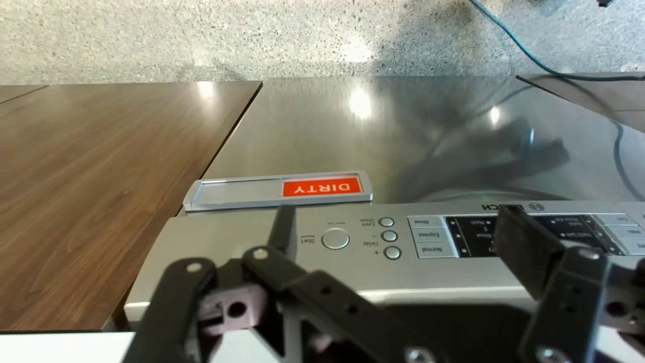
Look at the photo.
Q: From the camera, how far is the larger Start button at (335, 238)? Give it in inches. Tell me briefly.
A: I'd estimate 11.2 inches.
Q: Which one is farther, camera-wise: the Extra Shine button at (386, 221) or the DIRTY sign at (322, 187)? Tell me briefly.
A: The DIRTY sign is deeper.
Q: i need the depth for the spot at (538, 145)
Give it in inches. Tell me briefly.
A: Roughly 18.9 inches from the viewpoint.
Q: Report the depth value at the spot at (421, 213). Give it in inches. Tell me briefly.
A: That's 12.0 inches.
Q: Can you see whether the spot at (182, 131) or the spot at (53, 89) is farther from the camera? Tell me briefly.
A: That would be the spot at (53, 89).
